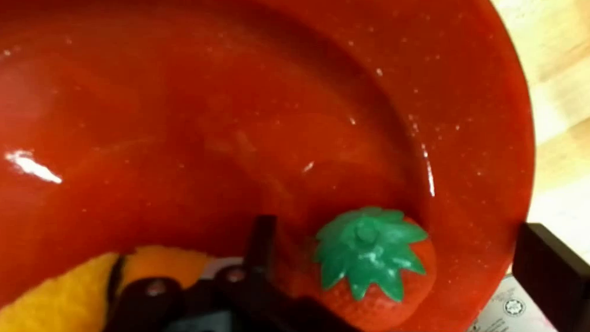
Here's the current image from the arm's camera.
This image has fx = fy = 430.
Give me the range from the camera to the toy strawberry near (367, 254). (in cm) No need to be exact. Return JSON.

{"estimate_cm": 14}

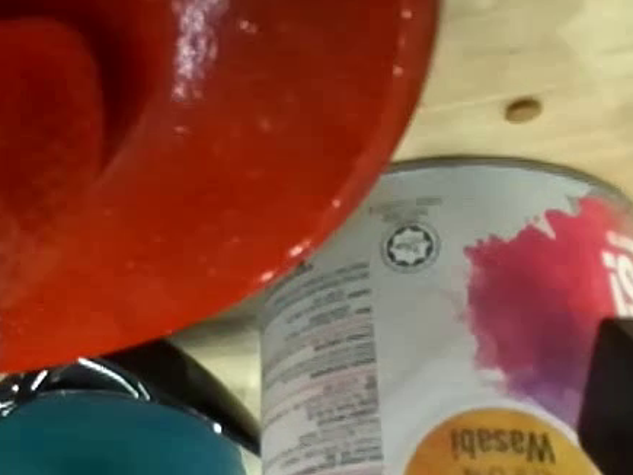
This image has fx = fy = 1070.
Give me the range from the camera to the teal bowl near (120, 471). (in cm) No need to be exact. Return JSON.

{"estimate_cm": 28}

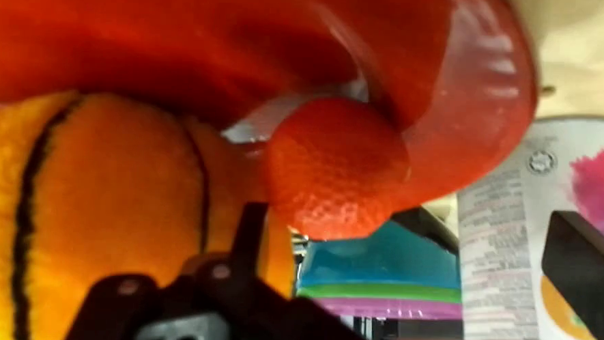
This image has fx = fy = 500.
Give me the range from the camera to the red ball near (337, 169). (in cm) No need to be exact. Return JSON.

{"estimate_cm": 13}

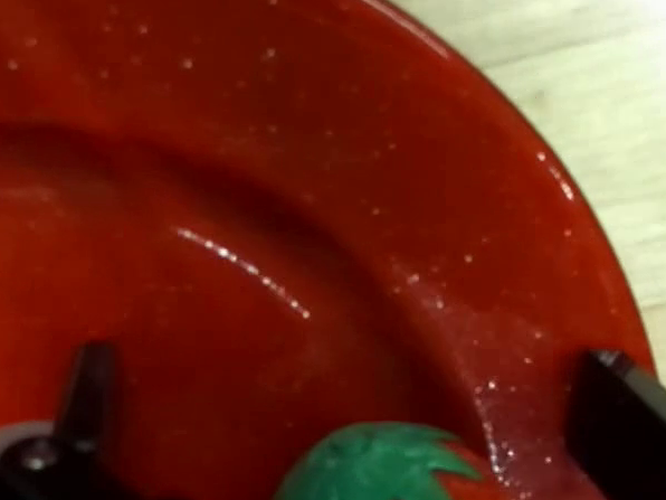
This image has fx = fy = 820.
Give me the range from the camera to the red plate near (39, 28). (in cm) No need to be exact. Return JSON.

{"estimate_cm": 13}

